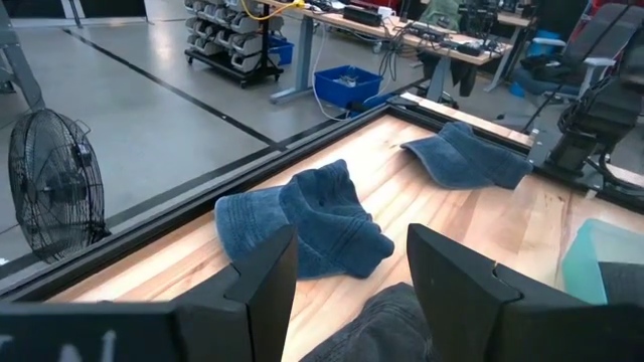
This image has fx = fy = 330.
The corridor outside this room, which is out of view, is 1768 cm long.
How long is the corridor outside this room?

The corridor outside this room is 1768 cm long.

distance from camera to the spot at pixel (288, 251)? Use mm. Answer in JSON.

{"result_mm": 87}

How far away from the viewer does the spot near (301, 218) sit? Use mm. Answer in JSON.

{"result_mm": 365}

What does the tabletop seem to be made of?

The tabletop seems to be made of light-coloured wood.

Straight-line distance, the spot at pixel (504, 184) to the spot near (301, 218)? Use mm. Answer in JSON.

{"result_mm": 391}

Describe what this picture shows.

A black two-fingered gripper is over a wooden table with blue and dark fabric pieces on it, in a workshop with a fan, bins, desks and chairs in the background.

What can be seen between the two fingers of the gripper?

A piece of dark, crumpled fabric can be seen between the fingers, though it's unclear if they are gripping it.

